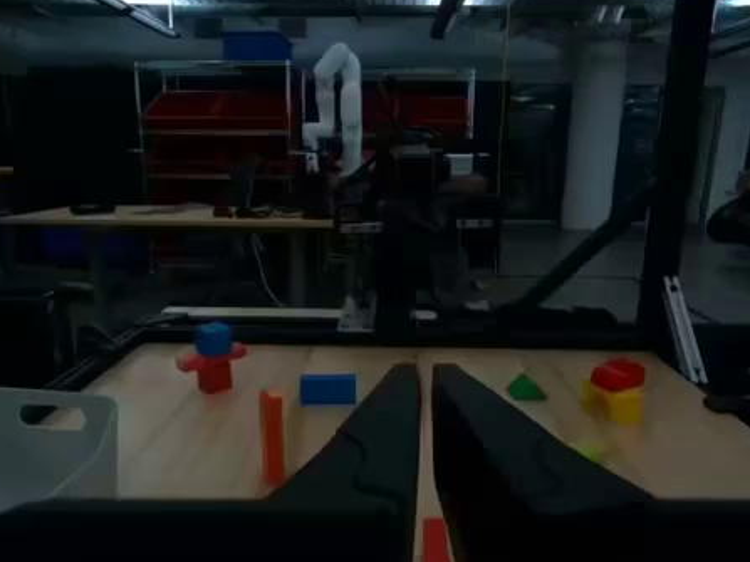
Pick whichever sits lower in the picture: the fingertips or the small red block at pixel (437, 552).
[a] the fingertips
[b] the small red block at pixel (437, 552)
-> b
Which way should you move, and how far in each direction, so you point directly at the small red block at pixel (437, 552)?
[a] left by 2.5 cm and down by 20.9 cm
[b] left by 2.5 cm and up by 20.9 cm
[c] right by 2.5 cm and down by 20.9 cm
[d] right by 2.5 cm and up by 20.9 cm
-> c
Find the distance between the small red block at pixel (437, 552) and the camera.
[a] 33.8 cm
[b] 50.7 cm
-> a
